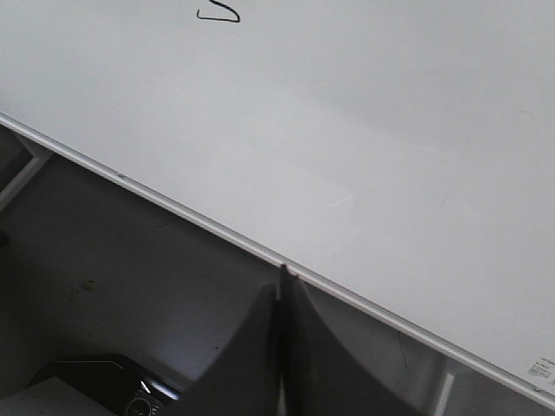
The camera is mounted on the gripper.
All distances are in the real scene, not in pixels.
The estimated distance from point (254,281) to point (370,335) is 341 mm.
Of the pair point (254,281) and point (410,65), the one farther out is point (254,281).
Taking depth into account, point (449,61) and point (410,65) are 29 mm apart.
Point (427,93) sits 356 mm from the camera.
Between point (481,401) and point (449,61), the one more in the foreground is point (449,61).
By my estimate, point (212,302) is 1164 mm from the camera.
